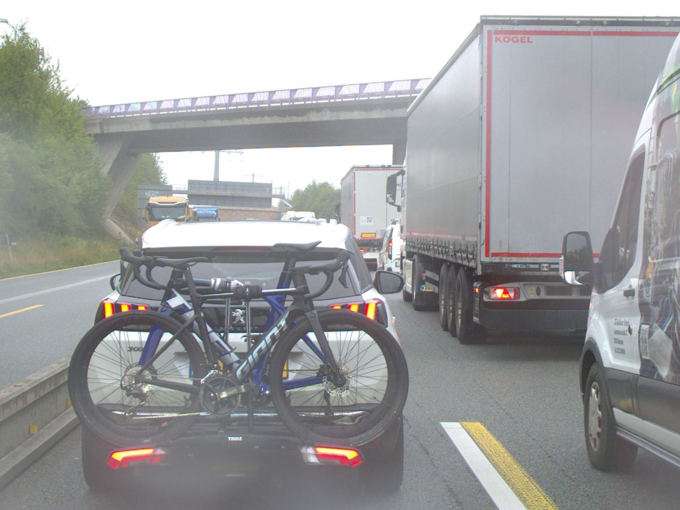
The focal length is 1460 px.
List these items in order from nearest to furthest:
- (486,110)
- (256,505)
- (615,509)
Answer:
(256,505) < (615,509) < (486,110)

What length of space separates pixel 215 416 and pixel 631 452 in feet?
10.0

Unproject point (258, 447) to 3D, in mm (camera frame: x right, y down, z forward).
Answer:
(-388, 909, 6927)

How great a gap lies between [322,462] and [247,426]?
46cm

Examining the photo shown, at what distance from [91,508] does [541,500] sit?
9.08ft

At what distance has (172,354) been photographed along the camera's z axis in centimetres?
749

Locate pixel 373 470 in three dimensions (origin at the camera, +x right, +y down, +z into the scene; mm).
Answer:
(159, 1020, 6949)

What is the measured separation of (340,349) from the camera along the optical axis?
290 inches

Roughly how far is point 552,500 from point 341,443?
1.85 meters

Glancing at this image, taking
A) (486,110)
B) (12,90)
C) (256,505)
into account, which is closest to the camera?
(256,505)

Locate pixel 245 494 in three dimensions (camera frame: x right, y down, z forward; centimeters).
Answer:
(-45, 113, 691)

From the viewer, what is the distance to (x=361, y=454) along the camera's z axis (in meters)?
7.00

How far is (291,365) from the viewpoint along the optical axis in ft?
22.9

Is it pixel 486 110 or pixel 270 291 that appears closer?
pixel 270 291

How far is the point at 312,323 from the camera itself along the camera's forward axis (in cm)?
705

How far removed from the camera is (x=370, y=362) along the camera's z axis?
7.57m

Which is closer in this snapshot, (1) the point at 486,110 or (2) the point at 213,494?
(2) the point at 213,494

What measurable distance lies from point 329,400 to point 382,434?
57cm

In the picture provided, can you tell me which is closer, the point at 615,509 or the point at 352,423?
the point at 352,423

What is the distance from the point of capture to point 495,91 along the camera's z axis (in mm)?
16549

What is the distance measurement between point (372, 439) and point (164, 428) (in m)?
1.00

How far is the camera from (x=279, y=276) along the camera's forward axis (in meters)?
7.03

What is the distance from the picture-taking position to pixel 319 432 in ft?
22.9
